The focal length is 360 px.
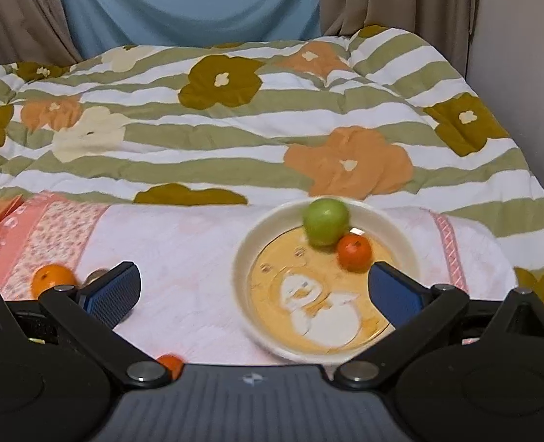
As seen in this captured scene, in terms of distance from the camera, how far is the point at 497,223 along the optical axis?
23.79 inches

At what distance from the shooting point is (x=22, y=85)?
1107 millimetres

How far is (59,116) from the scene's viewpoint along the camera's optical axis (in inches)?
38.07

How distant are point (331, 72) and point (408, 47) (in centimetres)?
26.3

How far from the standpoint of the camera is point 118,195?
0.787 meters

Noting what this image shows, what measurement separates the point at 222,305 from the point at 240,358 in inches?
2.54

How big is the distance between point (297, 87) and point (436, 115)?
15.00 inches

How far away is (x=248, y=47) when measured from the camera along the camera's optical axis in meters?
1.215

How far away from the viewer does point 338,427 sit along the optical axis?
4.8cm

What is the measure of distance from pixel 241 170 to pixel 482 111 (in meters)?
0.655

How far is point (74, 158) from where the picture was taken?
2.858 feet

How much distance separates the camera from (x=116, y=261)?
16.56 inches

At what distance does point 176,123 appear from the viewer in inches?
35.68

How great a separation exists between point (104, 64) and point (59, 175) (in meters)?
0.618

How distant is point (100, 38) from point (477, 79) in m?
1.681

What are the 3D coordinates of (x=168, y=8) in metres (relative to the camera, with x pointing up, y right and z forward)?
(0.903, -0.438, 1.321)

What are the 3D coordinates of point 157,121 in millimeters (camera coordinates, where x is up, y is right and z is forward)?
(265, -308, 920)

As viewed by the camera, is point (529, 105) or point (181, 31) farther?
point (181, 31)

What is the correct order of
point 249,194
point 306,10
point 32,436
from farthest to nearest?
point 306,10 > point 249,194 > point 32,436

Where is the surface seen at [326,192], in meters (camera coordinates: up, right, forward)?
(0.058, 0.111, 0.734)

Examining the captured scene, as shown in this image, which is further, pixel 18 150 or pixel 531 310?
pixel 18 150

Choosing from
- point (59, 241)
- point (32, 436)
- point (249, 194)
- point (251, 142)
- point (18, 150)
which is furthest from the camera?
point (18, 150)

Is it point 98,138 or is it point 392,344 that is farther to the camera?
point 98,138
